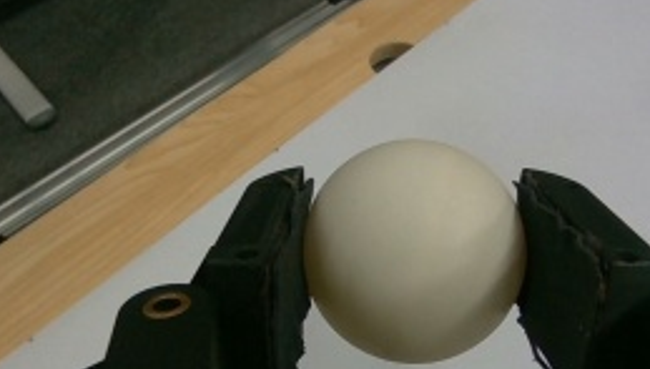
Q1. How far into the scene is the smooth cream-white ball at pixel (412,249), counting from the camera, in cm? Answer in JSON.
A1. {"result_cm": 8.6}

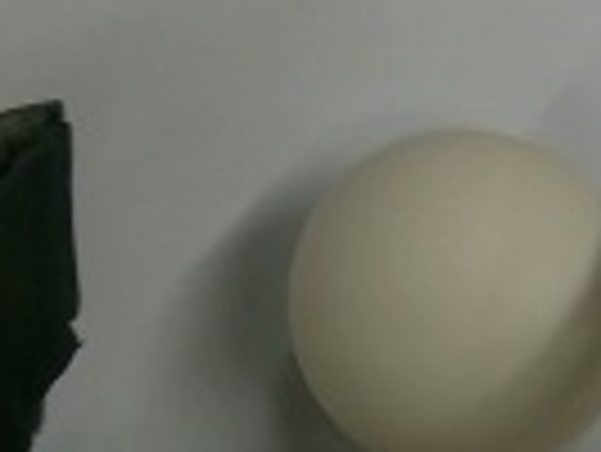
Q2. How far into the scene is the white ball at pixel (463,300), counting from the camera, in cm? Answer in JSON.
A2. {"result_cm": 9.9}

